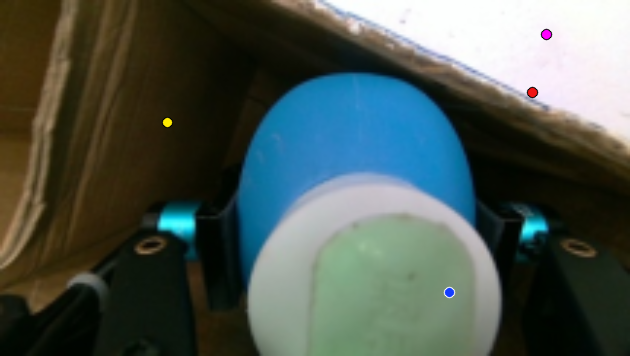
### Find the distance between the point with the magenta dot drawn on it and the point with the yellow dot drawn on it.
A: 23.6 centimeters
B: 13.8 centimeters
A

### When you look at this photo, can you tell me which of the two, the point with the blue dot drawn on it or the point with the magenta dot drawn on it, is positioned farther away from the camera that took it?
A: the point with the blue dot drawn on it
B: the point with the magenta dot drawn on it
B

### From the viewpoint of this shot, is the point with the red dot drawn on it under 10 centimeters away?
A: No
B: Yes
A

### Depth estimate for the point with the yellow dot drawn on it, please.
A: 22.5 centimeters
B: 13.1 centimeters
B

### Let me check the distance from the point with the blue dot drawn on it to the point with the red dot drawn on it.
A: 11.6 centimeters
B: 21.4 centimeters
B

